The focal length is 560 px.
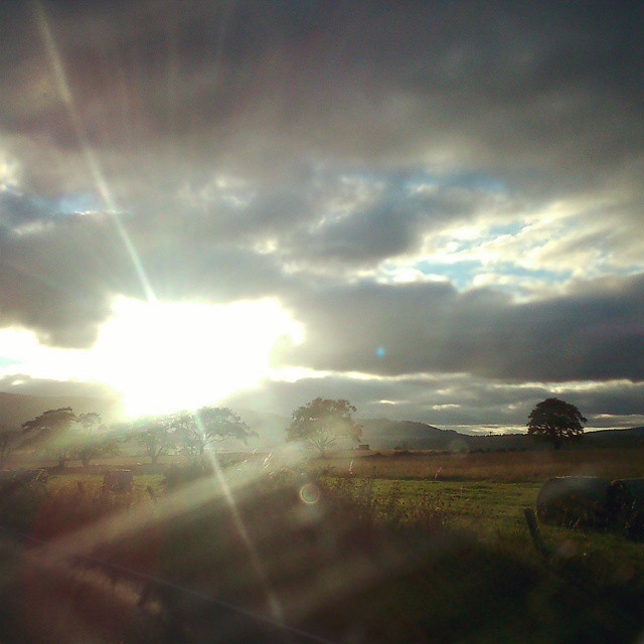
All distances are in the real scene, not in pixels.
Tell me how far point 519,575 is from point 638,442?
215ft

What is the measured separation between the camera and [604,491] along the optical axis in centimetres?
1992

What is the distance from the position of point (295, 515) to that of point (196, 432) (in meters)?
37.8

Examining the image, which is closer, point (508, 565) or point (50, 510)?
point (508, 565)

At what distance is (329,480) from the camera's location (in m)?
18.8

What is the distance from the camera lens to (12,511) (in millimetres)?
27078

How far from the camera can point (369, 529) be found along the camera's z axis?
1272 centimetres

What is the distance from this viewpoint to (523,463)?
44406mm

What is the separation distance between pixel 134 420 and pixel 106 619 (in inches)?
2238

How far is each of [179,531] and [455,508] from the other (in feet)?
35.0

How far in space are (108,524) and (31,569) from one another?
5.89 m

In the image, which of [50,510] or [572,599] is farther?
[50,510]

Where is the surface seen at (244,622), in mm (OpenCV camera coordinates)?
(-1261, 4855, 9078)

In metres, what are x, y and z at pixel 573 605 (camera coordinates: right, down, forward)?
(3.95, 4.46, 8.84)

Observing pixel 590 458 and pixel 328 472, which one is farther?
pixel 590 458

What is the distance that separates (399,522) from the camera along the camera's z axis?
42.0 ft

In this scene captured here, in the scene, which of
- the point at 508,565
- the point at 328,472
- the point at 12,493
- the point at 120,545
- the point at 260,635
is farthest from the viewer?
the point at 12,493

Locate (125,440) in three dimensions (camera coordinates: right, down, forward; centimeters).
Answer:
(-2214, 1331, 6322)

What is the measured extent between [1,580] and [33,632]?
4.82m

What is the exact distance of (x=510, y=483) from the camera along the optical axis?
34.2 meters

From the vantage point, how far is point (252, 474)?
19219 millimetres

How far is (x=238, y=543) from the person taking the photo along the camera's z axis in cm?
1410

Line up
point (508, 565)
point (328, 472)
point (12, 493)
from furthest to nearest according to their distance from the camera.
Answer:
point (12, 493), point (328, 472), point (508, 565)
